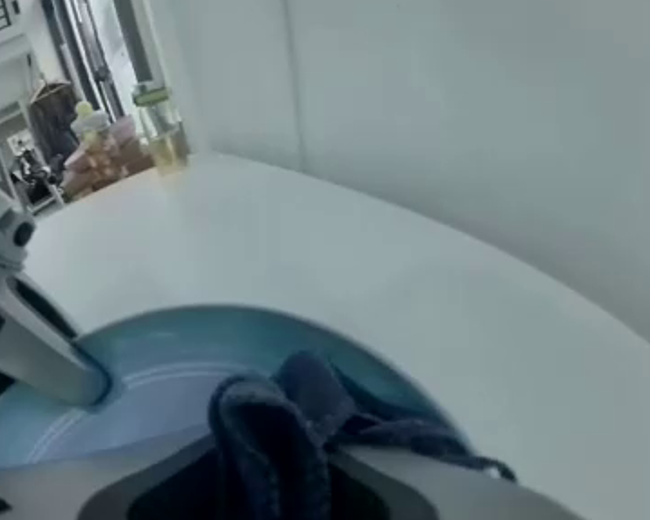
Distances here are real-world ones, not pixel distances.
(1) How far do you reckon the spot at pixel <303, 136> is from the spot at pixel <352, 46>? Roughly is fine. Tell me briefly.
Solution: About 16 cm.
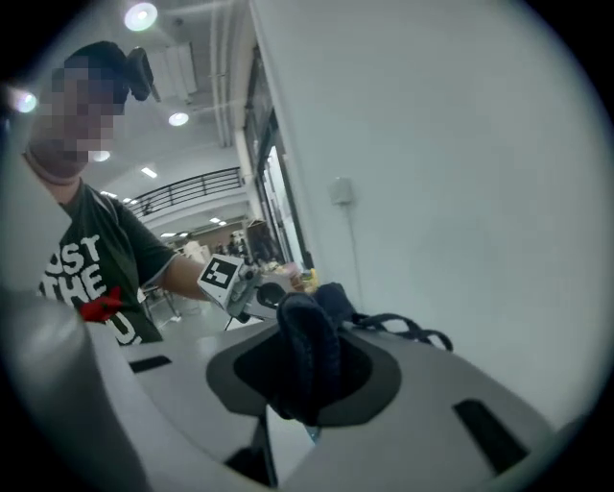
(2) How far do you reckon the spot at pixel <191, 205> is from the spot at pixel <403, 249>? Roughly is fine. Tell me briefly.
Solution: About 539 cm.
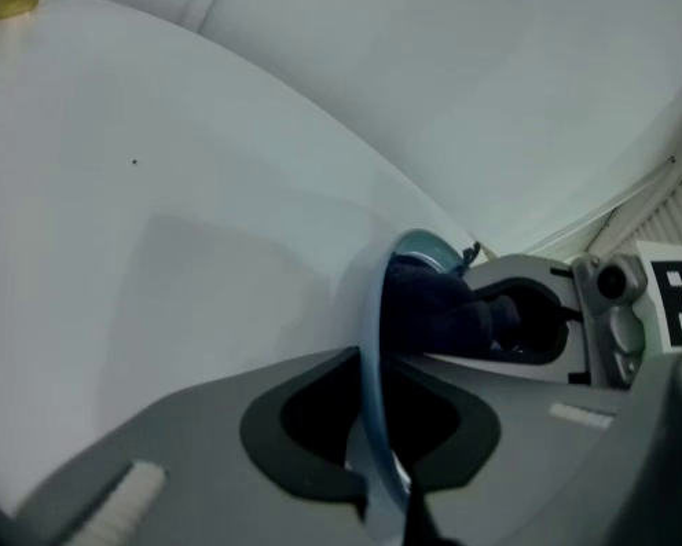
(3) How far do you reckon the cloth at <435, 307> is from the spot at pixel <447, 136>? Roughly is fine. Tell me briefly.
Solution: About 45 cm.
